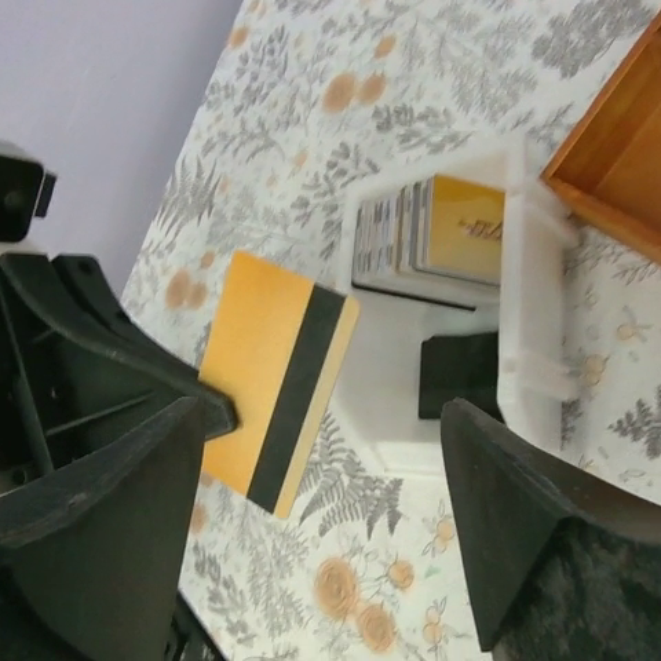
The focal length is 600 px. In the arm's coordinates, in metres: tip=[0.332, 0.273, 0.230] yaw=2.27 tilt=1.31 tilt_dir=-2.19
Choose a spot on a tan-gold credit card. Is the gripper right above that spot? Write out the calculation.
Tan-gold credit card: pixel (284, 320)
Going straight down, the gripper lands at: (628, 476)
Gap right in the picture: about -0.038 m
Gap up in the picture: about 0.040 m
Picture right, in the arm's axes = (cos(yaw), sin(yaw)) = (cos(2.27), sin(2.27)) = (-0.644, 0.765)
Picture up, in the arm's axes = (-sin(yaw), cos(yaw)) = (-0.765, -0.644)
Move = gap right * picture right + gap up * picture up = -0.038 * (-0.644, 0.765) + 0.040 * (-0.765, -0.644) = (-0.006, -0.055) m
New position = tip + move = (0.332, 0.273) + (-0.006, -0.055) = (0.326, 0.218) m
Distance to move = sqrt((-0.006)^2 + (-0.055)^2) = 0.055 m
Lined up (within 0.02 m)? 0.055 >= 0.02, so no
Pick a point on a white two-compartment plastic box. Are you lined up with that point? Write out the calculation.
White two-compartment plastic box: pixel (373, 398)
Going straight down, the gripper lands at: (628, 476)
Gap right in the picture: about -0.124 m
Gap up in the picture: about 0.053 m
Picture right, in the arm's axes = (cos(yaw), sin(yaw)) = (cos(2.27), sin(2.27)) = (-0.644, 0.765)
Picture up, in the arm's axes = (-sin(yaw), cos(yaw)) = (-0.765, -0.644)
Move = gap right * picture right + gap up * picture up = -0.124 * (-0.644, 0.765) + 0.053 * (-0.765, -0.644) = (0.039, -0.129) m
New position = tip + move = (0.332, 0.273) + (0.039, -0.129) = (0.371, 0.144) m
Distance to move = sqrt(0.039^2 + (-0.129)^2) = 0.135 m
Lined up (within 0.02 m)? 0.135 >= 0.02, so no
